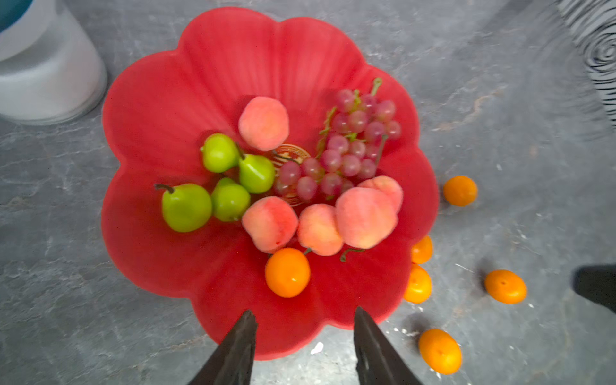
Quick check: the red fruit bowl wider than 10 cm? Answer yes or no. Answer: Yes
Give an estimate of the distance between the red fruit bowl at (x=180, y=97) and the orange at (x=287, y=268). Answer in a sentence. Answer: The straight-line distance between the red fruit bowl at (x=180, y=97) and the orange at (x=287, y=268) is 14.9 cm.
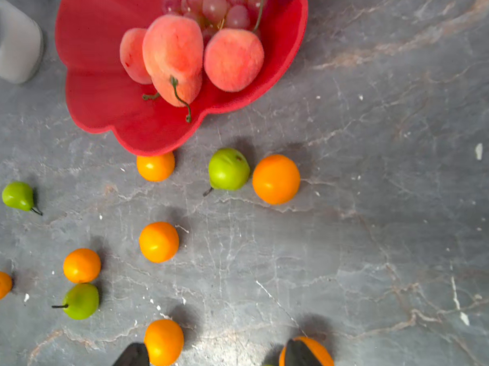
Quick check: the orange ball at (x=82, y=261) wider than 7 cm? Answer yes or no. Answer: No
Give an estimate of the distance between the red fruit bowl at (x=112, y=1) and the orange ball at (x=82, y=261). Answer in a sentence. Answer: The straight-line distance between the red fruit bowl at (x=112, y=1) and the orange ball at (x=82, y=261) is 24.3 cm.
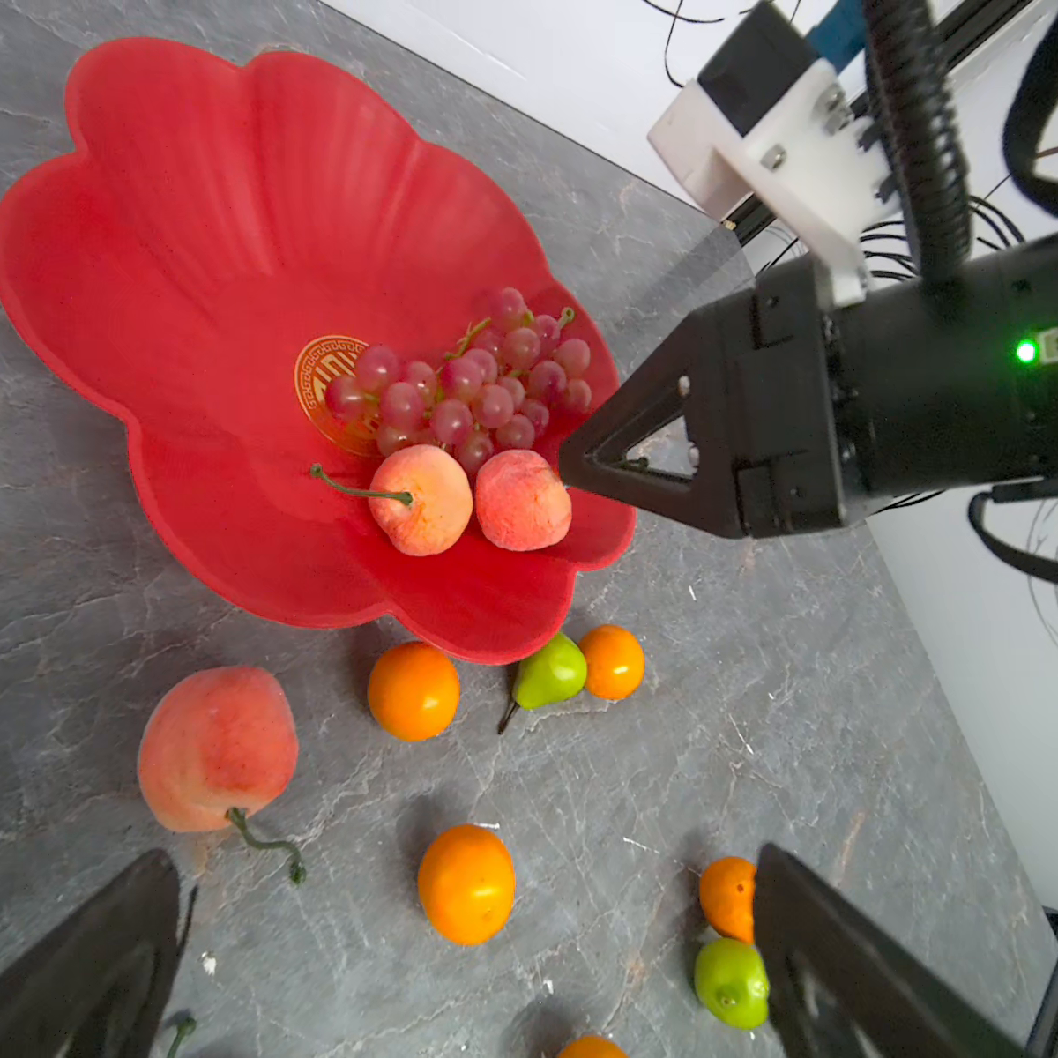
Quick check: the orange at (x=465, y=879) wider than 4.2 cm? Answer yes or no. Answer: No
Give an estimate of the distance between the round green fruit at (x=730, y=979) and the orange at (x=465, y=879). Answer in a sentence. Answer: The straight-line distance between the round green fruit at (x=730, y=979) and the orange at (x=465, y=879) is 14.0 cm.
